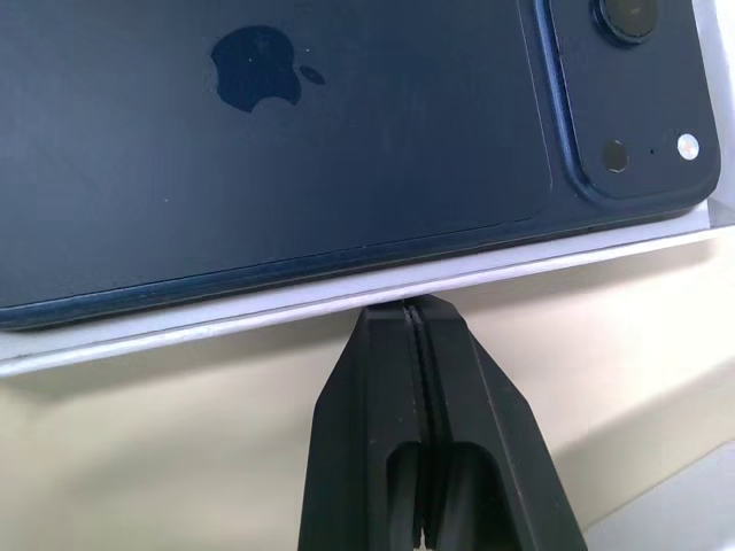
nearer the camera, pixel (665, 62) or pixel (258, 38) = Pixel (258, 38).
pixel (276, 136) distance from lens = 8 cm.
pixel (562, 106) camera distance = 10 cm.
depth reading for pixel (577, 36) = 10 cm.
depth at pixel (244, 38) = 8 cm.
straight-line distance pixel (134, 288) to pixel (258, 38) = 5 cm.
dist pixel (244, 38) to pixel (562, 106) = 7 cm.
